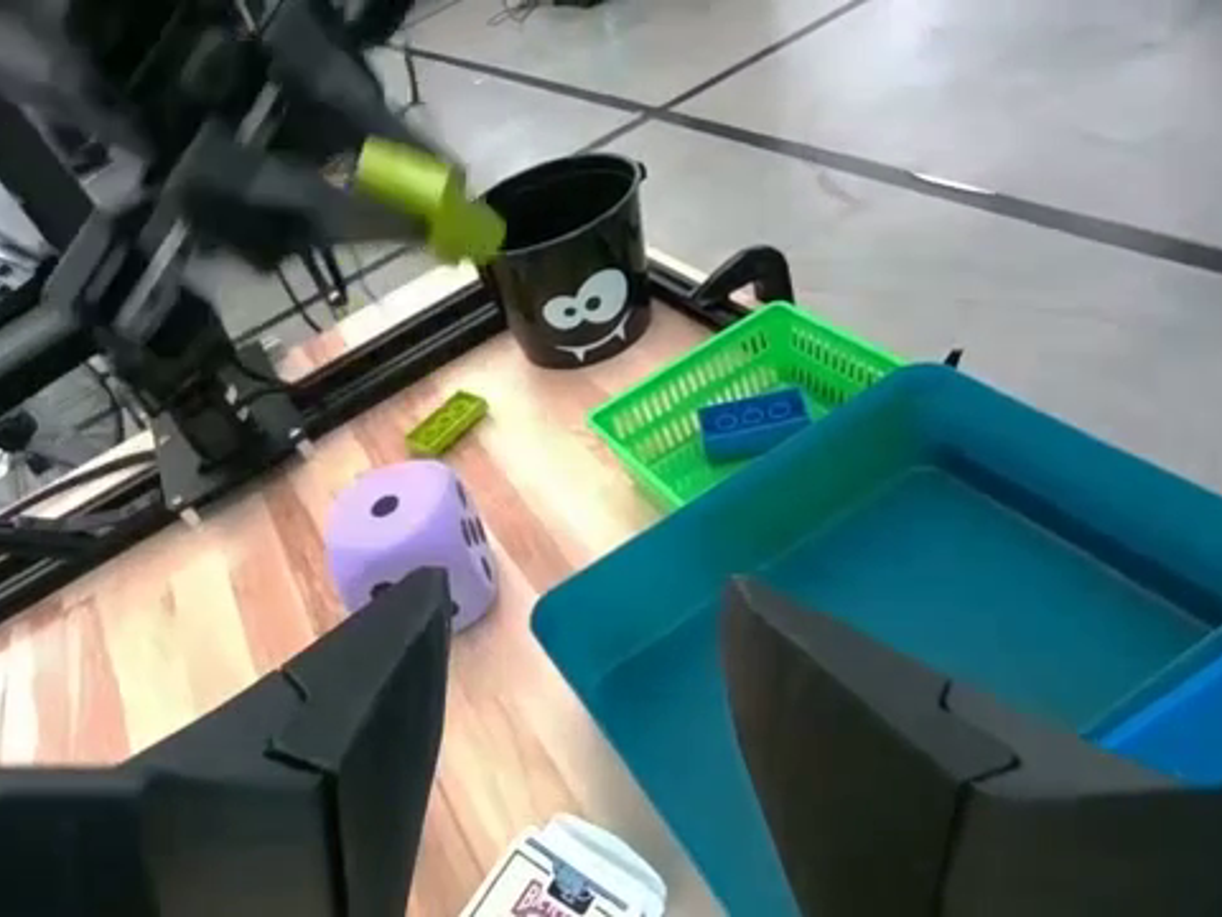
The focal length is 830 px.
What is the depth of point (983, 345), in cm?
177.5
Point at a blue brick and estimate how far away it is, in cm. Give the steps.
Location: (747, 424)
Edge pixels: (704, 437), (806, 414)
Span in pixels = sqrt((806 - 704)^2 + (437 - 414)^2) = 105 px
Physical span: about 6.2 cm
Distance = focal length * physical span / span in pixels = 830 * 6.2 / 105 = 49.0 cm
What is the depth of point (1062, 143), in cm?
222.4
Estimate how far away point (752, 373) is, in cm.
53.8
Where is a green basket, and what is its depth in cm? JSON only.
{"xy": [780, 347], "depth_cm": 53.4}
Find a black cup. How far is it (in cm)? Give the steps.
Location: (566, 276)
Edge pixels: (484, 267), (644, 258)
Span in pixels = sqrt((644 - 484)^2 + (267 - 258)^2) = 160 px
Physical span: about 11.9 cm
Distance = focal length * physical span / span in pixels = 830 * 11.9 / 160 = 61.7 cm
